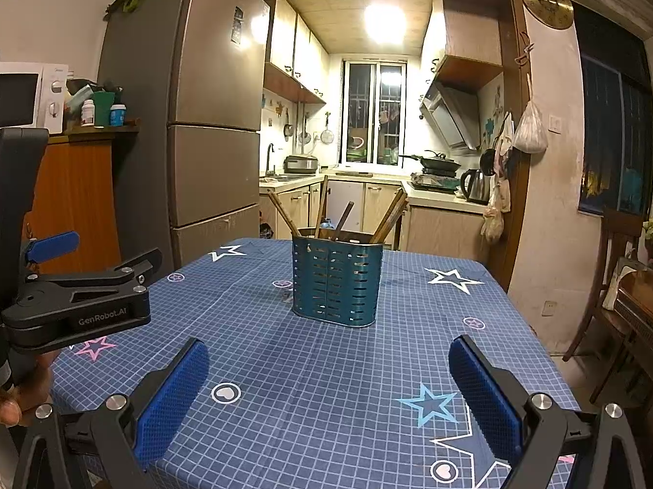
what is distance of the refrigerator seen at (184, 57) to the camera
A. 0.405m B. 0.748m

B

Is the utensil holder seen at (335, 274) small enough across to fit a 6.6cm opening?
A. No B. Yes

A

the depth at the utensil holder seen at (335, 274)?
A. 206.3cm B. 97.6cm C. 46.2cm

C

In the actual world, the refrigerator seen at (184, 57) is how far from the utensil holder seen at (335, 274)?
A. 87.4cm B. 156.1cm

A

